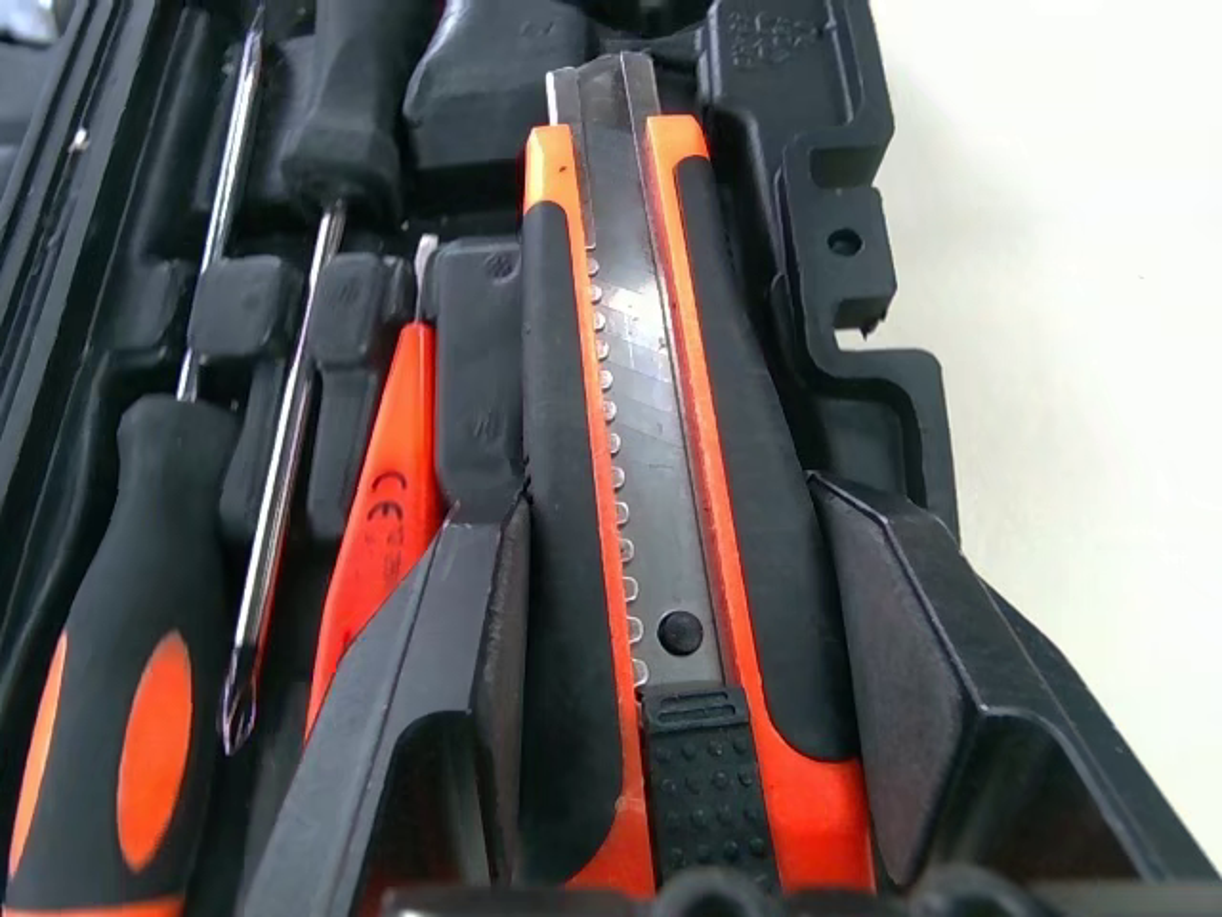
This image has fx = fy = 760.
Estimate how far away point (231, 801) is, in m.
0.109
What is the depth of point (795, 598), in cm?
8.4
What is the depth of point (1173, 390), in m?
0.121
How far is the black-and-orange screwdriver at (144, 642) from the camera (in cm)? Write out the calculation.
True size ~ 2.3 cm
Edges: (66, 628), (223, 656)
Size in pixels = sqrt((223 - 66)**2 + (656 - 628)**2) = 159 px
Distance = focal length * true size / size in pixels = 760 * 2.3 / 159 = 11.0 cm
